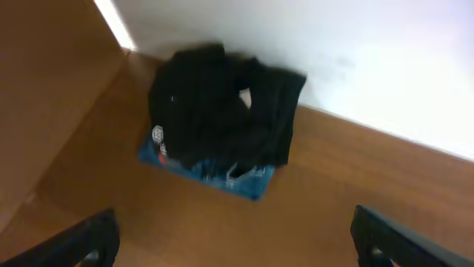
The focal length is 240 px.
- the black T-shirt width estimate: 28.0 cm
- the black T-shirt z distance from camera: 40.8 cm
- depth reading for the folded blue cloth: 46.1 cm
